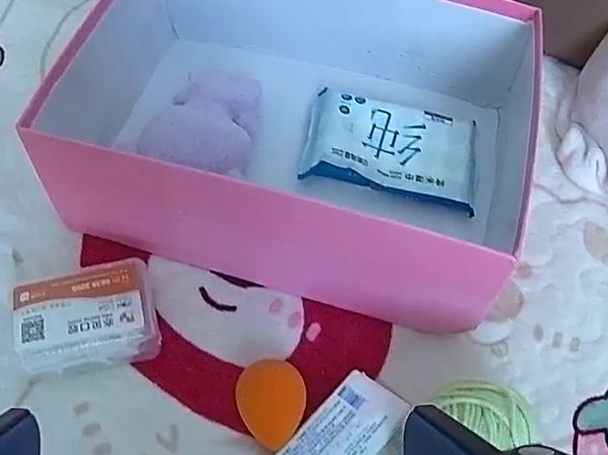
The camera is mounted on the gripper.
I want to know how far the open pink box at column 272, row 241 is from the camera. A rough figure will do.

roughly 372 mm

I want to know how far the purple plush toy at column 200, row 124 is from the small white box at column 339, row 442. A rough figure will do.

roughly 229 mm

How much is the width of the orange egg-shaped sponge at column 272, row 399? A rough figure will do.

roughly 40 mm

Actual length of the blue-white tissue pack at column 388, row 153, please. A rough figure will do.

roughly 122 mm

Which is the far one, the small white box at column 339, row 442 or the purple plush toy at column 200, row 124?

the purple plush toy

